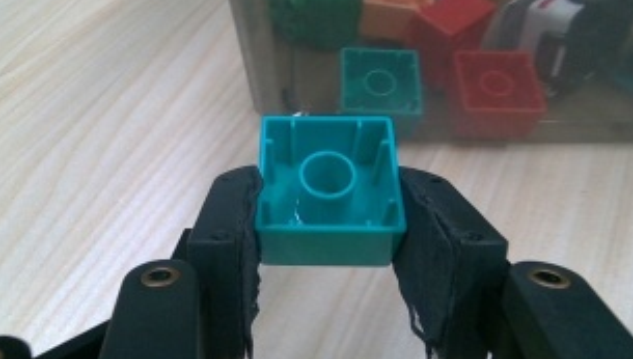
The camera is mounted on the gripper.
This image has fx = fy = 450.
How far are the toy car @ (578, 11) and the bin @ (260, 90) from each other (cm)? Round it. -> 11
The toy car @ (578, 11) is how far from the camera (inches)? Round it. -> 5
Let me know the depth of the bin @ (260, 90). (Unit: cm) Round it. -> 18
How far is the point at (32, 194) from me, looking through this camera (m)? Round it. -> 0.18
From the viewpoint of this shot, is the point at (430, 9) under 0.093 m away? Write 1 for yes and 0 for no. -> 0
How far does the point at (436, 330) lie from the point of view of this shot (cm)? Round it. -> 8
